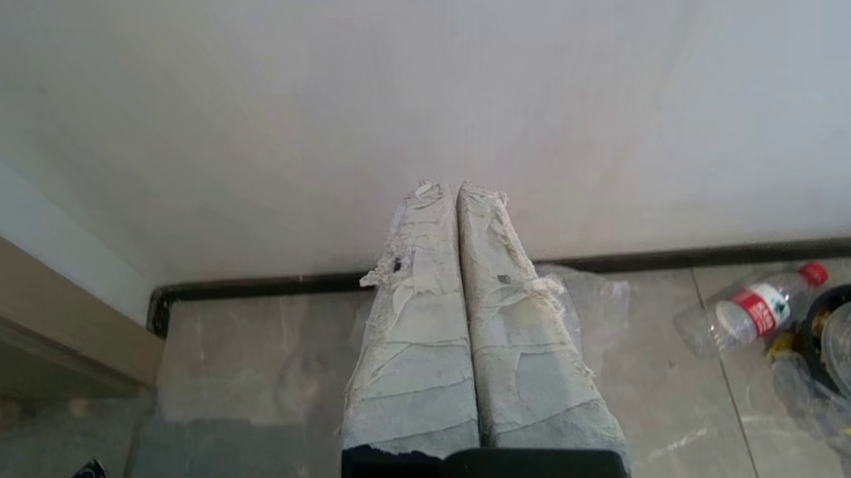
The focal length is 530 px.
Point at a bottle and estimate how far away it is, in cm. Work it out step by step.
Location: (742, 317)
Endpoints: (684, 340), (821, 284)
Apparent span = sqrt((821 - 684)^2 + (340 - 284)^2) = 148 px
True span: about 21.1 cm
Distance from the camera = focal length * true span / apparent span = 530 * 21.1 / 148 = 75.6 cm
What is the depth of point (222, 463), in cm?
68.5
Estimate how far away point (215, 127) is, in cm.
49.9
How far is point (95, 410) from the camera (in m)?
0.732
